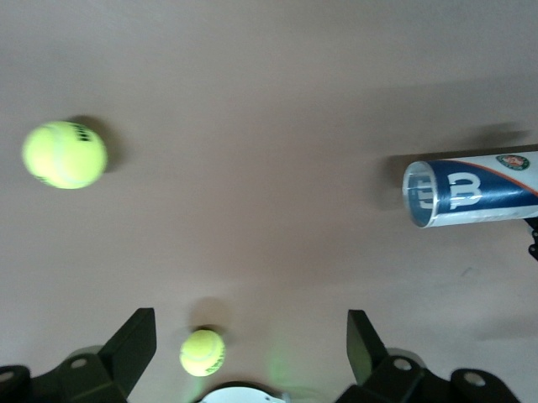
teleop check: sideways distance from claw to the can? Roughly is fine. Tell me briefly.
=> For the can: 9 inches to the right.
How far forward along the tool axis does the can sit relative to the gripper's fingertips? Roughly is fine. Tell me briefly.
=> Around 7 inches to go.
